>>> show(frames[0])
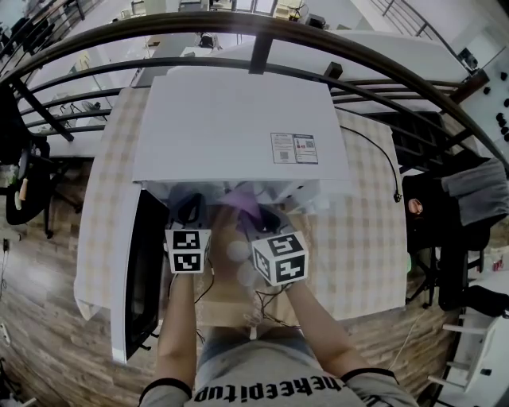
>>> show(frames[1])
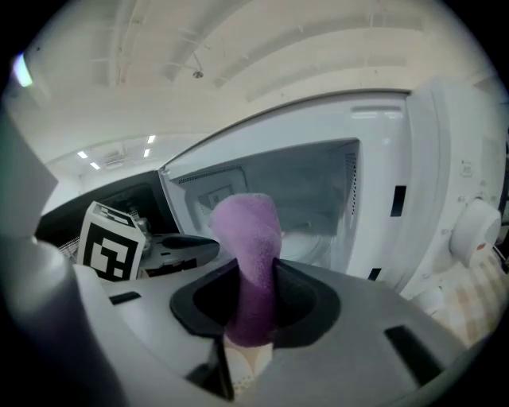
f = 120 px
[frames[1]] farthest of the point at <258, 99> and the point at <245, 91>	The point at <258, 99>
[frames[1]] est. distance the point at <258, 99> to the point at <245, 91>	0.78 m
